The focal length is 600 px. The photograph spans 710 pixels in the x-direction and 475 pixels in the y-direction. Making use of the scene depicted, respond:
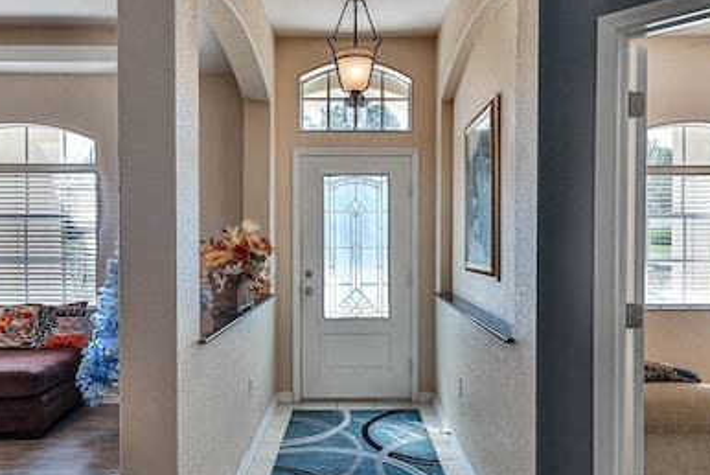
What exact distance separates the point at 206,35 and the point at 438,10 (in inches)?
69.2

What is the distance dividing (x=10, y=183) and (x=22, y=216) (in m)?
0.31

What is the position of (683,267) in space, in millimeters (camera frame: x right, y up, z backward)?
(2940, -276, -5402)

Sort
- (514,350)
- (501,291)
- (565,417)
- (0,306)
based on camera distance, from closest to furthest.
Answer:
(565,417) → (514,350) → (501,291) → (0,306)

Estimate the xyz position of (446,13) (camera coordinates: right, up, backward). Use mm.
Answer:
(698, 1710, -4680)

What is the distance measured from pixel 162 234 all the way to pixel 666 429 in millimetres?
2581

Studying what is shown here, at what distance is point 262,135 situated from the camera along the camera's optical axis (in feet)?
16.6

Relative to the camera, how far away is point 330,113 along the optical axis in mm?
5390

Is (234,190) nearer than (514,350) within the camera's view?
No

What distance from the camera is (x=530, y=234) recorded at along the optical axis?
7.95ft

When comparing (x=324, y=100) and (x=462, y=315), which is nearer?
(x=462, y=315)

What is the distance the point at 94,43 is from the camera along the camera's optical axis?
4984mm

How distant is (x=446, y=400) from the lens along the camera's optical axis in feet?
15.2

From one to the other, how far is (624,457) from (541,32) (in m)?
1.62

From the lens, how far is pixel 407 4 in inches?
178

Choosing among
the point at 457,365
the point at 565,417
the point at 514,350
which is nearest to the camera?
the point at 565,417

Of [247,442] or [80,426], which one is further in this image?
[80,426]

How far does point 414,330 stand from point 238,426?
2198mm

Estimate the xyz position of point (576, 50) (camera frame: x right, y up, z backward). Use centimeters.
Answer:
(82, 69, -225)

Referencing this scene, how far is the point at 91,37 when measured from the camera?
16.4 feet

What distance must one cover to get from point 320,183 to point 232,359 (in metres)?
2.32

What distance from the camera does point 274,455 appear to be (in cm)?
398

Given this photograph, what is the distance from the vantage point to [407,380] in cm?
535
